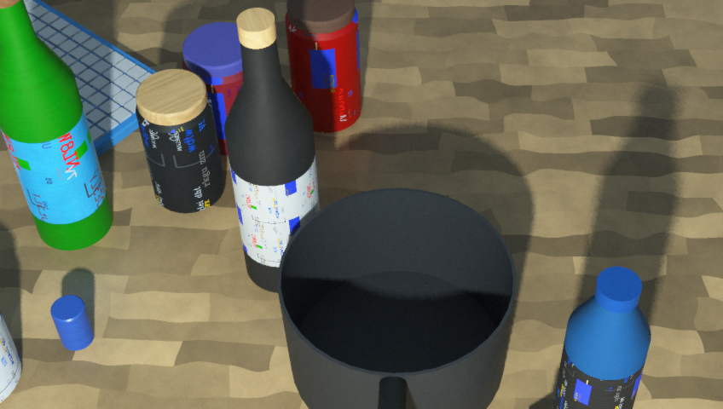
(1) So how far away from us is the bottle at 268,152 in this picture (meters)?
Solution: About 0.973 m.
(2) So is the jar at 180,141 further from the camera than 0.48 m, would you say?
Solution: yep
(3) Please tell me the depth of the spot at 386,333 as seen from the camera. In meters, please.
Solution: Depth: 1.073 m.
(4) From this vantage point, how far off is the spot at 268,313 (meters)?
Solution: Roughly 1.098 m from the viewpoint.
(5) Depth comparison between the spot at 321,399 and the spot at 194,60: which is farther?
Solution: That would be the spot at 194,60.
